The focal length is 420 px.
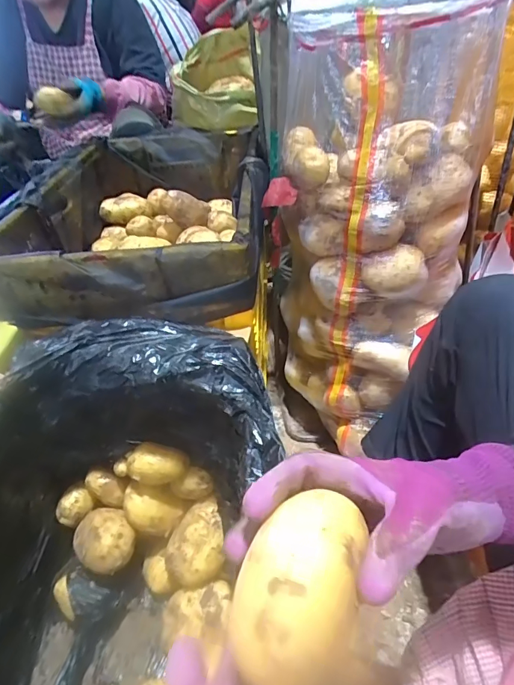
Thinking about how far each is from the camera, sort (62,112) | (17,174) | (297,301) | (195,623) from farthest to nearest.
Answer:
(17,174)
(62,112)
(297,301)
(195,623)

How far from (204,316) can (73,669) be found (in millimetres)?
497

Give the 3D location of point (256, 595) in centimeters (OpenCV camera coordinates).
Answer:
(0.0, 12.2, 20.3)

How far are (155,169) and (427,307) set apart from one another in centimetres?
78.7

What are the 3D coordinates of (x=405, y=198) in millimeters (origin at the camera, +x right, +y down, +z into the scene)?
(210, -203, 596)

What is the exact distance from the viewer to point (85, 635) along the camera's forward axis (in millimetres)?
571

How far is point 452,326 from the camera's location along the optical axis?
0.474m

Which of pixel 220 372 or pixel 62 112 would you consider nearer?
pixel 220 372

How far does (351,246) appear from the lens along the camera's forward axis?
25.01 inches

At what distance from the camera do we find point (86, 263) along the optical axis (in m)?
0.560

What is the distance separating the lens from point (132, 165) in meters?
1.066

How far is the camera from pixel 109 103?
110.7 cm

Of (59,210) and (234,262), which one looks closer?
(234,262)

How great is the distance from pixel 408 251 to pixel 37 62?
1.326 m

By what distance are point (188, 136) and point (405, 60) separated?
62.7 centimetres

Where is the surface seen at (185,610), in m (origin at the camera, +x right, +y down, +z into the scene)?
(-0.095, 0.355, 0.559)

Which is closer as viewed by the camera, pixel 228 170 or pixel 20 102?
pixel 228 170

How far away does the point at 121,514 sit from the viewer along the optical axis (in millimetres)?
595

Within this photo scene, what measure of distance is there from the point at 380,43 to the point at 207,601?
759 mm

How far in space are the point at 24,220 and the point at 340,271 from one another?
0.548 m

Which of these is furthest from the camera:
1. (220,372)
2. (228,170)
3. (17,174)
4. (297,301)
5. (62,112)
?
(17,174)

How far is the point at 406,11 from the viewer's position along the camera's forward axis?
0.506m

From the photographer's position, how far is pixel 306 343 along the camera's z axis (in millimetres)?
769
